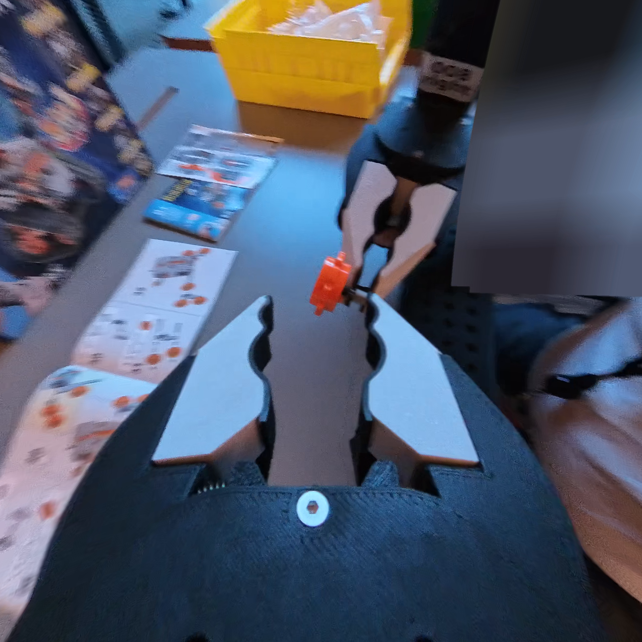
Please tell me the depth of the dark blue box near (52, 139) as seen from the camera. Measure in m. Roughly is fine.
0.30 m or so.

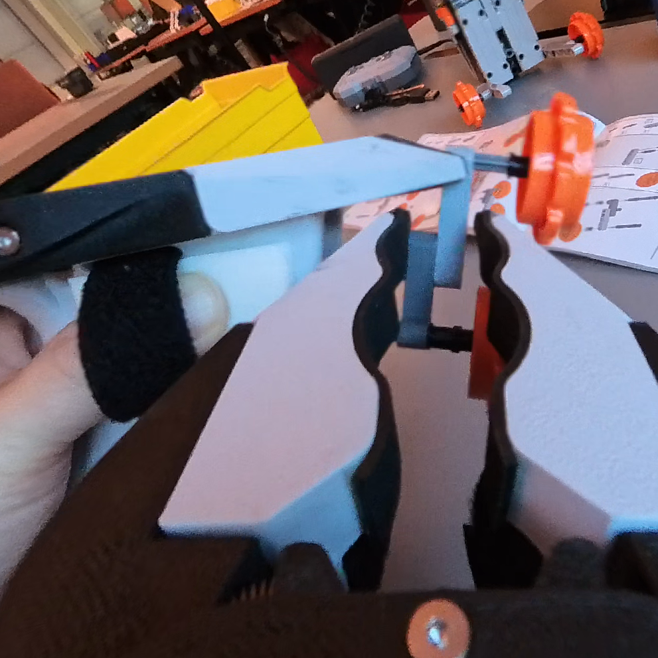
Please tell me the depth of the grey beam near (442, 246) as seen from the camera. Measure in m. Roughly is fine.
0.14 m or so.

